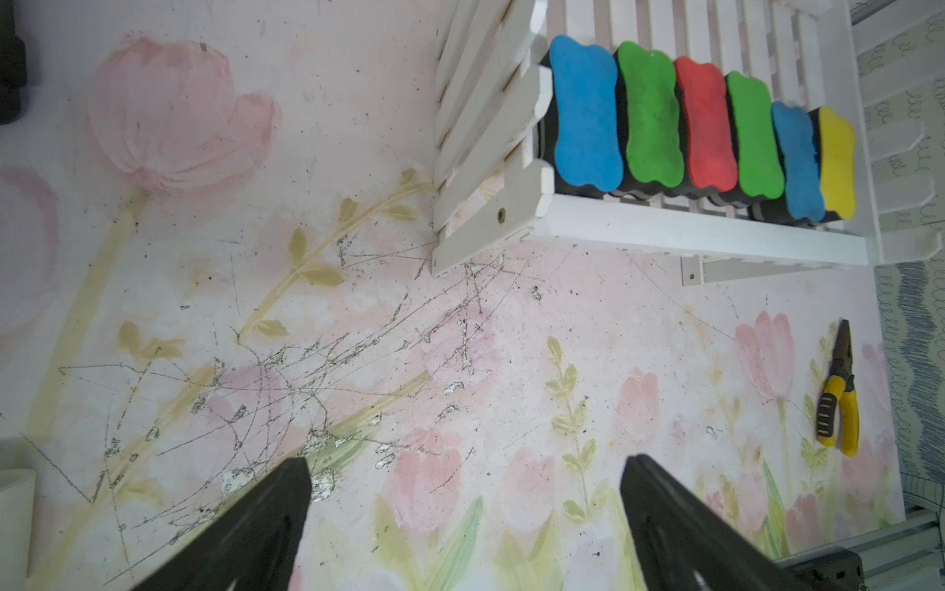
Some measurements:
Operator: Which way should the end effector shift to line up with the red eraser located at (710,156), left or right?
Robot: The answer is right.
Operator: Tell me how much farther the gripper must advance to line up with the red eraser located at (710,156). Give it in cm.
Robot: Approximately 12.8 cm.
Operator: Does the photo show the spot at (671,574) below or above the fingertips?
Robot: The spot at (671,574) appears below the fingertips in the photo.
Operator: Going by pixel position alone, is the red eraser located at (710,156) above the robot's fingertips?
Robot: Yes.
